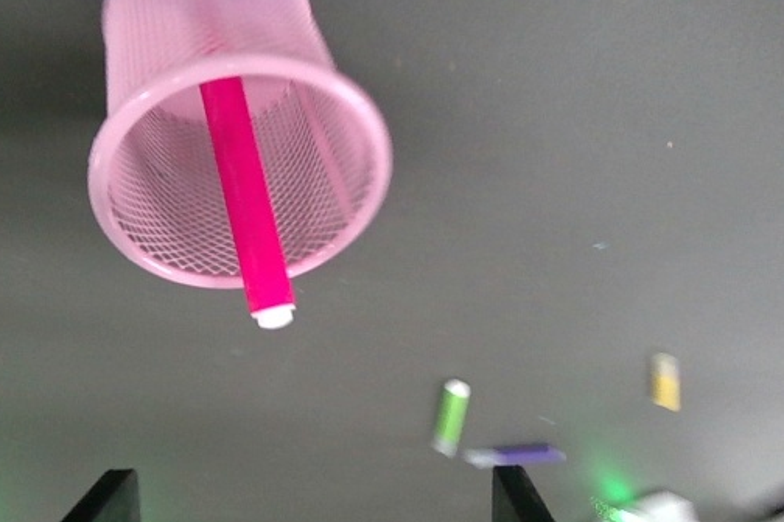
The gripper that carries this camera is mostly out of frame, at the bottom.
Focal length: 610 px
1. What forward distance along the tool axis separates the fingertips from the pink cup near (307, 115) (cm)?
8.4 centimeters
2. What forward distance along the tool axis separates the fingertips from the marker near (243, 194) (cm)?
3.6 centimeters
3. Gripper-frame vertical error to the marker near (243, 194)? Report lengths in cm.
Up: 8.6 centimeters
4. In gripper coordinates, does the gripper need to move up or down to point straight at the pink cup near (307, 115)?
Up
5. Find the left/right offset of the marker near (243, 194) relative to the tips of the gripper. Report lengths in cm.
Left: 2.6 centimeters
